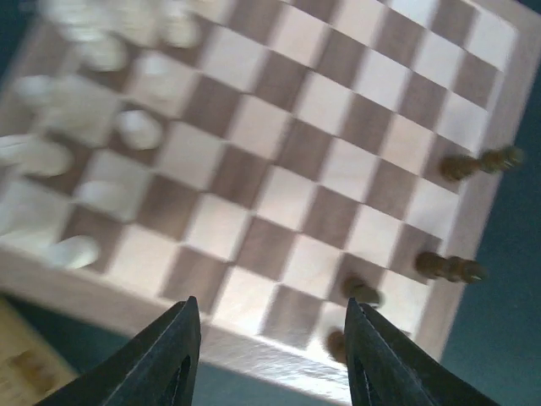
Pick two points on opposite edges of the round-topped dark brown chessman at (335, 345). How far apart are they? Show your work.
Actual span ≈ 1.8 cm
Edges: (334, 330), (337, 360)
Span in the image = √((337 − 334)² + (360 − 330)²) = 30 px
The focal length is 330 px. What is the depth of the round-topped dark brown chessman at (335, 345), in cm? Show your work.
Distance from the camera = focal length × actual span ÷ span in the image = 330 × 1.8 ÷ 30 = 19.8 cm
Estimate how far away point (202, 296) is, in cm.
17.8
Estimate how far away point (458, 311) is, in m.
0.23
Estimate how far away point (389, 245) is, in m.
0.20
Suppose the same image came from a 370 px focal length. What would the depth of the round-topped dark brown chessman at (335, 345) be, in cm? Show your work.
Distance from the camera = focal length × actual span ÷ span in the image = 370 × 1.8 ÷ 30 = 22.2 cm
